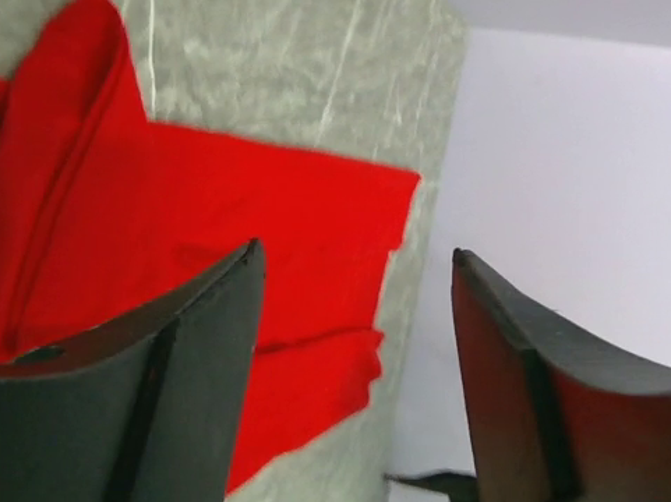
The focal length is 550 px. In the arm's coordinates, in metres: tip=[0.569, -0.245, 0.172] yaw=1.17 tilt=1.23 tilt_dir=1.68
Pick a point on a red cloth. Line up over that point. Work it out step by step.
Red cloth: at (78, 207)
Where the gripper would land: (29, 184)
Gap right in the image ≈ 0.018 m
Gap up in the image ≈ -0.017 m
Image right, in the arm's axes = (cos(yaw), sin(yaw)) = (cos(1.17), sin(1.17)) = (0.390, 0.921)
Image up, in the arm's axes = (-sin(yaw), cos(yaw)) = (-0.921, 0.390)
Move = gap right · image right + gap up · image up = 0.018 · (0.390, 0.921) + (-0.017) · (-0.921, 0.390) = (0.023, 0.010) m
Target = tip + move = (0.569, -0.245) + (0.023, 0.010) = (0.592, -0.235) m
Distance to move = √(0.023² + 0.010²) = 0.025 m
Lined up already (within 0.02 m)? 0.025 ≥ 0.02, so no
